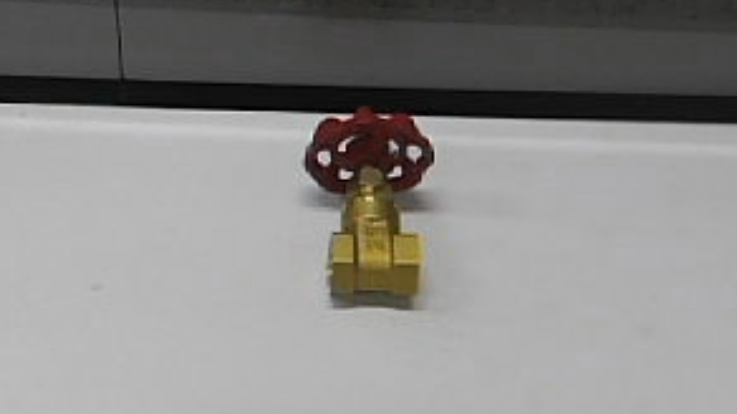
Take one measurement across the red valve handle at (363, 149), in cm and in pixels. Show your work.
Actual size ≈ 5.1 cm
Edge pixels: (305, 152), (431, 146)
Size in pixels = √((431 − 305)² + (152 − 146)²) = 126 px
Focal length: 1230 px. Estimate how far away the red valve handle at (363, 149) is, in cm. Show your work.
Depth = focal length × actual size / size in pixels = 1230 × 5.1 / 126 = 49.8 cm
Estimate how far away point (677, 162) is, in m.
0.550
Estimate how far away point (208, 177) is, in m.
0.527
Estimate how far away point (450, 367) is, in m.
0.459
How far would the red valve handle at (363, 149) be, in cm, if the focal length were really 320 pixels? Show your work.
Depth = focal length × actual size / size in pixels = 320 × 5.1 / 126 = 13.0 cm
